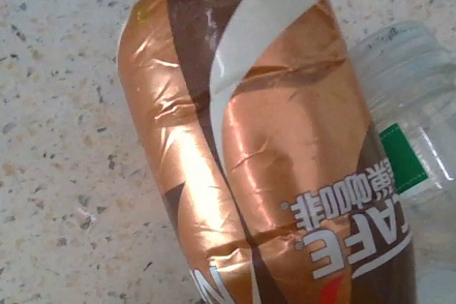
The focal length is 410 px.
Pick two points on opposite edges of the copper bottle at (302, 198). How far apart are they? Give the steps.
Physical size ≈ 5.2 cm
Edge pixels: (181, 243), (390, 167)
Apparent size = √((390 − 181)² + (243 − 167)²) = 222 px
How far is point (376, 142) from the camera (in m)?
0.094
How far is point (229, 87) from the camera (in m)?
0.083
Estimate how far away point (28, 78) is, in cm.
13.4
